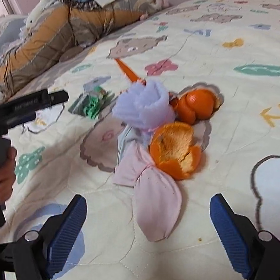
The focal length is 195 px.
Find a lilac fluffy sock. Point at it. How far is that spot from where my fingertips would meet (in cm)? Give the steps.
Where the fingertips would meet: pixel (151, 198), depth ≈ 12.9 cm
Lilac fluffy sock: pixel (144, 104), depth ≈ 21.2 cm
Forward = object depth − fingertip depth = 21.2 − 12.9 = 8.3 cm
Right of the fingertips ≈ -0.6 cm
Down from the fingertips ≈ -8.1 cm
Total distance = √(forward² + right² + down²) = √(8.3² + (-0.6)² + (-8.1)²) = 11.6 cm
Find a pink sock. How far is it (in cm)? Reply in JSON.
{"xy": [153, 192], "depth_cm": 18.3}
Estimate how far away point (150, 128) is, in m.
0.235
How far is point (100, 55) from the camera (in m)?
0.707
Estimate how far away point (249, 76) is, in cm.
29.7
